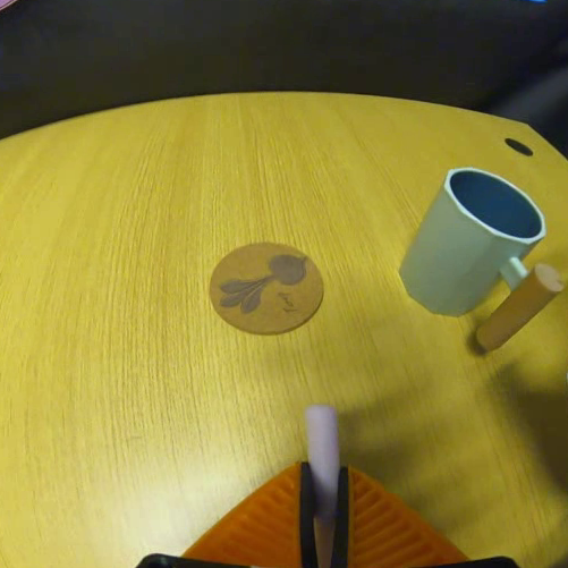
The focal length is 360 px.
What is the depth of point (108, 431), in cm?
18.2
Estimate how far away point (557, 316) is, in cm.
30.2
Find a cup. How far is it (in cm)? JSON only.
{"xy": [452, 277], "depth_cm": 23.4}
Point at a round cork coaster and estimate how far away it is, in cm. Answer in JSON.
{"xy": [266, 288], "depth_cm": 25.6}
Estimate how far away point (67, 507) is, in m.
0.149
